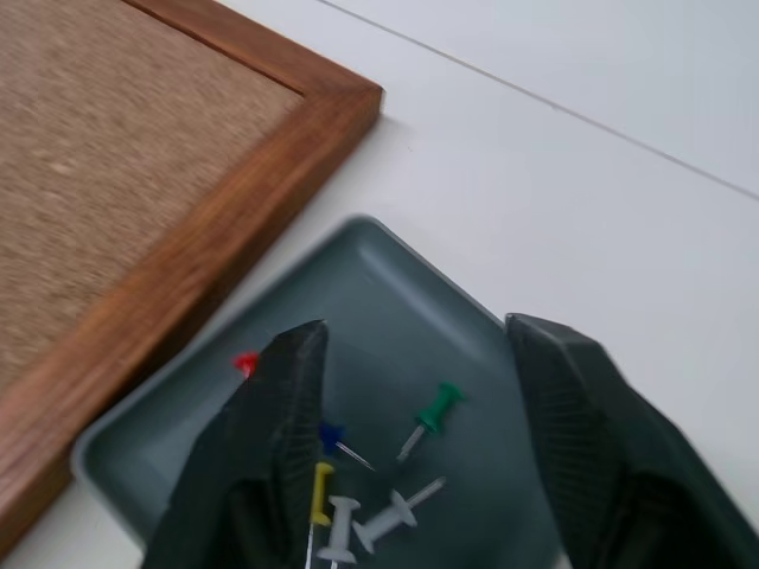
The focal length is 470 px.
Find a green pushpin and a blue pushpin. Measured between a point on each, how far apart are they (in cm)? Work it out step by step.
Green pushpin: at (431, 417), depth ≈ 11.4 cm
Blue pushpin: at (330, 433), depth ≈ 11.0 cm
Offset across the image ≈ 2.4 cm
Depth offset = 11.4 - 11.0 = 0.4 cm
Total distance = sqrt(offset across the image^2 + depth offset^2) = sqrt(2.4^2 + 0.4^2) = 2.4 cm
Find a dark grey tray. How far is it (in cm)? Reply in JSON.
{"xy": [407, 332], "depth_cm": 12.4}
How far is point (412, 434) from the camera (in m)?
0.114
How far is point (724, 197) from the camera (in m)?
0.172
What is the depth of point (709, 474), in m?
0.063
